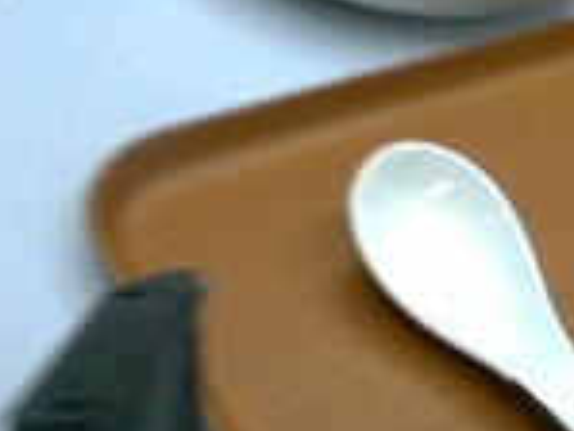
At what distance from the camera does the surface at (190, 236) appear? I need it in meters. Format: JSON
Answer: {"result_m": 0.238}
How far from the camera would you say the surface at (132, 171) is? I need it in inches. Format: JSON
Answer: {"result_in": 9.7}
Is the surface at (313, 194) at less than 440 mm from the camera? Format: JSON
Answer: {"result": true}
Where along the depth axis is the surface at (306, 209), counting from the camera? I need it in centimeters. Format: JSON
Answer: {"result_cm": 24.5}
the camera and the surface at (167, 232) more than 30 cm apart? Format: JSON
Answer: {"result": false}
